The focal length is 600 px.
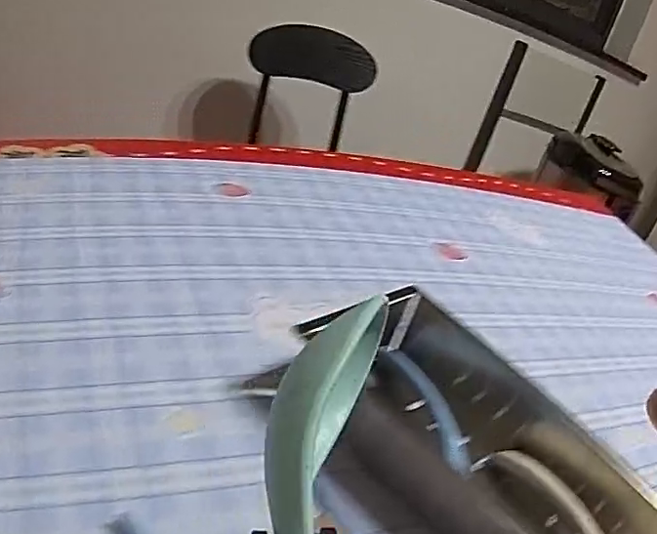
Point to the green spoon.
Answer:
(304,442)

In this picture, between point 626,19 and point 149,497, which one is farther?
point 626,19

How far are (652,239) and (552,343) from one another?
5.954 feet

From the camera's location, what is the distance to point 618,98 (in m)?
1.725

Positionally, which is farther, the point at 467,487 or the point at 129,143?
the point at 129,143

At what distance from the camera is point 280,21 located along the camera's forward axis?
1230 millimetres

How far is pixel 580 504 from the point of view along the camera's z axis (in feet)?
0.832

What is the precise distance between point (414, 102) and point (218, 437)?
4.417 feet

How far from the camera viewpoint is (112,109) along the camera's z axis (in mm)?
1188

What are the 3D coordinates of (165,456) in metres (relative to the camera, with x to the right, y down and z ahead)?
(-0.070, 0.080, 0.243)

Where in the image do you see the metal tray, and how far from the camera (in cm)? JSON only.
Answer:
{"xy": [654, 511], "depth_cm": 25.0}

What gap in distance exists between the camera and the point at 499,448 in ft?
0.995

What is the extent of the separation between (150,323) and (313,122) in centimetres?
112.4

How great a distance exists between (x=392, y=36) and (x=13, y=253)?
120.1cm

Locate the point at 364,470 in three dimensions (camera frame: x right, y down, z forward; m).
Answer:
(0.018, 0.094, 0.268)

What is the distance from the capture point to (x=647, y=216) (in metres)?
2.079

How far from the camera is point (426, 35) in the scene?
54.41 inches

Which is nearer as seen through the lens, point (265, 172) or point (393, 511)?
point (393, 511)

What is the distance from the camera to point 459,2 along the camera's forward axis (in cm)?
135.8
